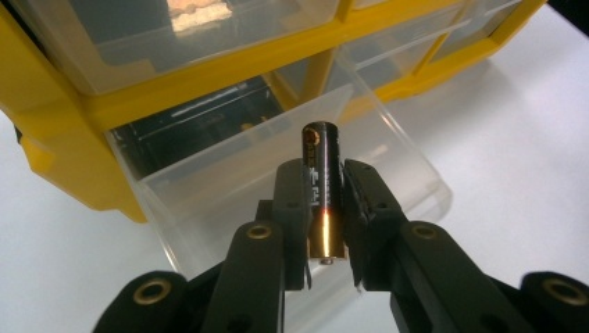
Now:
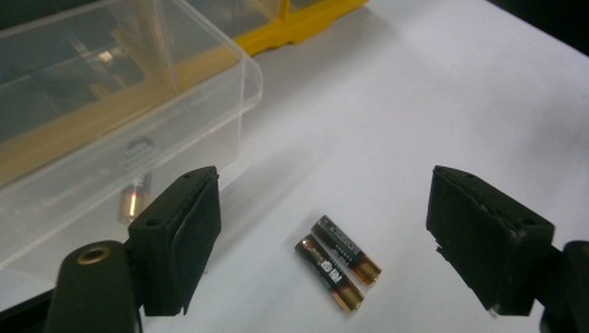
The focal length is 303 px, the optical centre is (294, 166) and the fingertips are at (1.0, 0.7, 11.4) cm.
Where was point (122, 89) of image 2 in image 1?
[271, 136]
